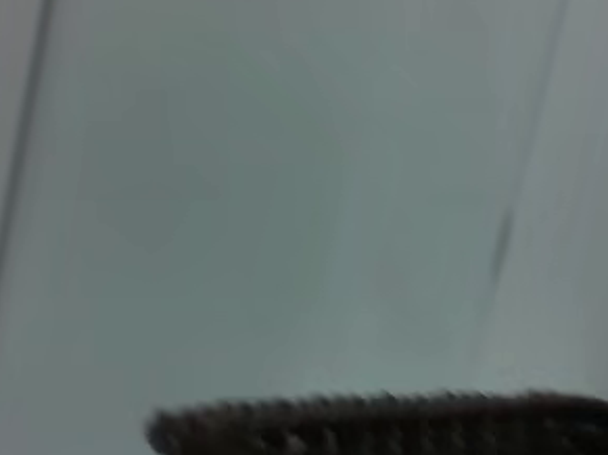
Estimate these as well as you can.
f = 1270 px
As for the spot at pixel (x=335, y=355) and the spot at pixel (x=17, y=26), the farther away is the spot at pixel (x=335, y=355).
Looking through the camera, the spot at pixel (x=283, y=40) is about 54 centimetres away.
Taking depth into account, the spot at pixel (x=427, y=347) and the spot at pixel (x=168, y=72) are 25 centimetres apart.
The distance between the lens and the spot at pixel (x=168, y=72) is 51 centimetres.
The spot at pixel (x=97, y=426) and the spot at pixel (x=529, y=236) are 29 centimetres apart.
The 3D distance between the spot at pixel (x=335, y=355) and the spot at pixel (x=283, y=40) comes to 17 centimetres.
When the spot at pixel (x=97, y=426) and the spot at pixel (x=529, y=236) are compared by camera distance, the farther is the spot at pixel (x=529, y=236).
